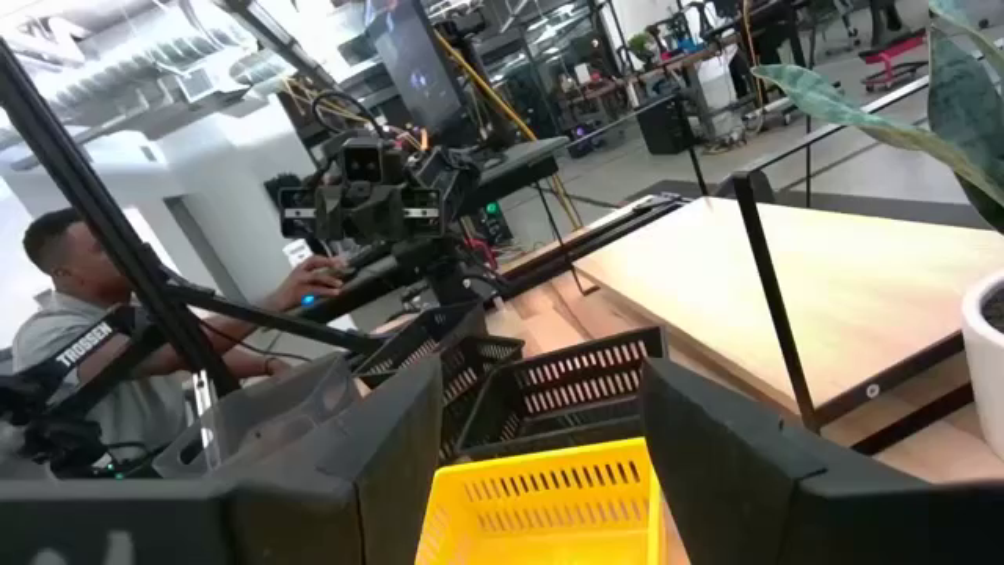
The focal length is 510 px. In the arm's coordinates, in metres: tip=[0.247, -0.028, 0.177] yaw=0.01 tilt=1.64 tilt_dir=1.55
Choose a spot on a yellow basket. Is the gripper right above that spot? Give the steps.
Yellow basket: pixel (552, 507)
Going straight down, the gripper lands: below the image
Gap right in the image ≈ -0.047 m
Gap up in the image ≈ 0.162 m
Image right, in the arm's axes = (cos(yaw), sin(yaw)) = (cos(0.01), sin(0.01)) = (1.000, 0.010)
Image up, in the arm's axes = (-sin(yaw), cos(yaw)) = (-0.010, 1.000)
Move = gap right × image right + gap up × image up = -0.047 × (1.000, 0.010) + 0.162 × (-0.010, 1.000) = (-0.049, 0.162) m
Goal = tip + move = (0.247, -0.028) + (-0.049, 0.162) = (0.198, 0.134) m
Distance to move = √((-0.049)² + 0.162²) = 0.169 m
Lined up (within 0.02 m)? 0.169 ≥ 0.02, so no
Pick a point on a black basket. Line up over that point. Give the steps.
Black basket: pixel (556, 399)
Going straight down, the gripper lands: below the image
Gap right in the image ≈ -0.031 m
Gap up in the image ≈ 0.288 m
Image right, in the arm's axes = (cos(yaw), sin(yaw)) = (cos(0.01), sin(0.01)) = (1.000, 0.010)
Image up, in the arm's axes = (-sin(yaw), cos(yaw)) = (-0.010, 1.000)
Move = gap right × image right + gap up × image up = -0.031 × (1.000, 0.010) + 0.288 × (-0.010, 1.000) = (-0.034, 0.288) m
Goal = tip + move = (0.247, -0.028) + (-0.034, 0.288) = (0.213, 0.260) m
Distance to move = √((-0.034)² + 0.288²) = 0.290 m
Already lined up (within 0.02 m)? 0.290 ≥ 0.02, so no
